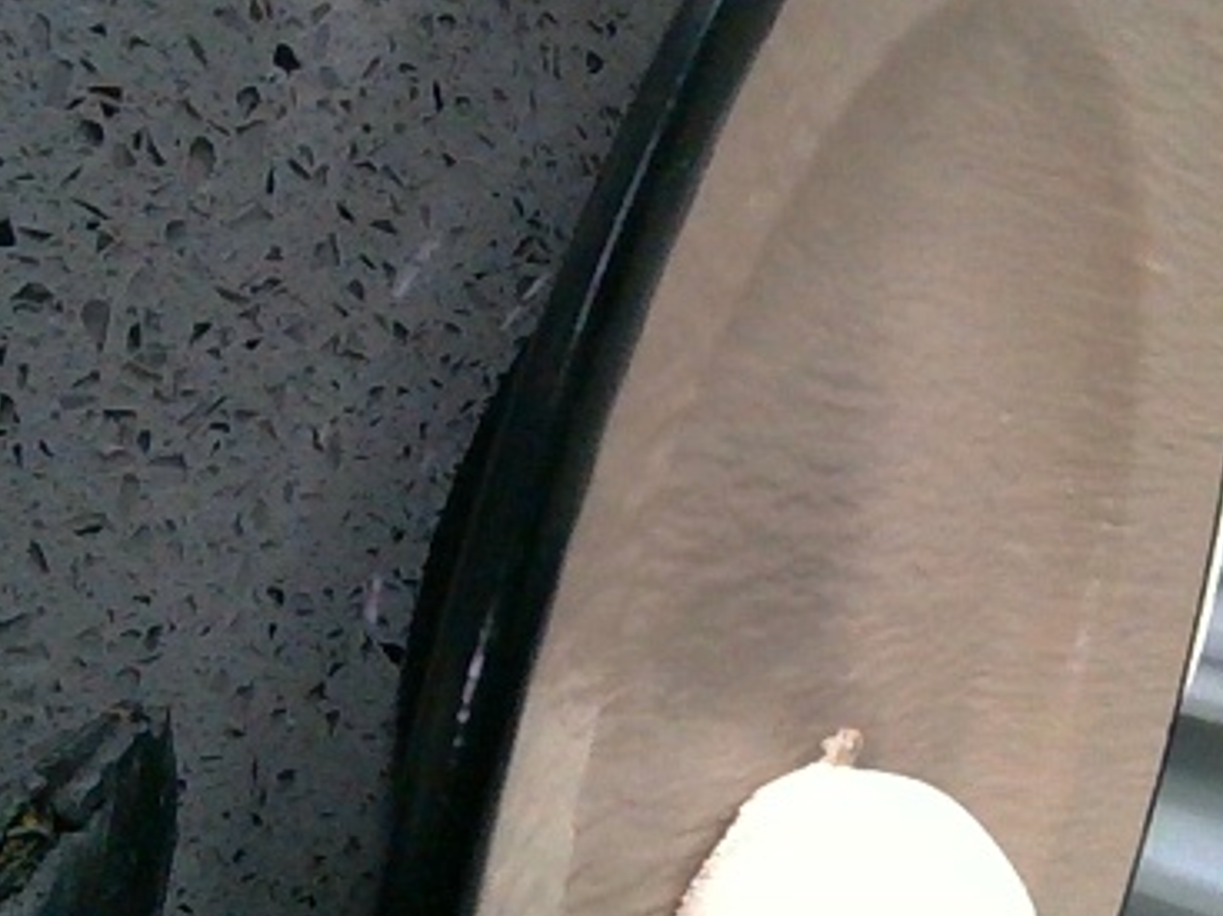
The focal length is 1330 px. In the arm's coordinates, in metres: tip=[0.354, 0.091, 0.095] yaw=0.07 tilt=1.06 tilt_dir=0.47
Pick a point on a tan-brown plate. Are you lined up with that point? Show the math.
Tan-brown plate: at (858, 441)
Spot straight below the gripper: (281, 647)
Gap right in the picture ~ 0.071 m
Gap up in the picture ~ 0.012 m
Picture right, in the arm's axes = (cos(yaw), sin(yaw)) = (cos(0.07), sin(0.07)) = (0.998, 0.070)
Picture up, in the arm's axes = (-sin(yaw), cos(yaw)) = (-0.070, 0.998)
Move = gap right * picture right + gap up * picture up = 0.071 * (0.998, 0.070) + 0.012 * (-0.070, 0.998) = (0.070, 0.017) m
Goal = tip + move = (0.354, 0.091) + (0.070, 0.017) = (0.424, 0.108) m
Length of the move = sqrt(0.070**2 + 0.017**2) = 0.072 m
Lined up (within 0.02 m)? 0.072 >= 0.02, so no
